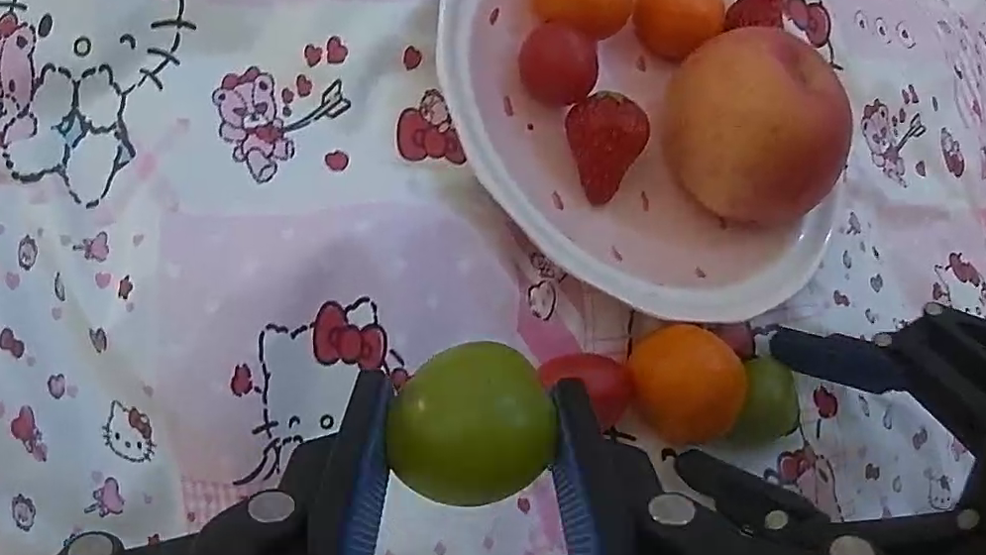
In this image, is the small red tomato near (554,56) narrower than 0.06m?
Yes.
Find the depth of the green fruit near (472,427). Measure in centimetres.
10.1cm.
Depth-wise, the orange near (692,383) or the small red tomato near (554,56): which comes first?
The orange.
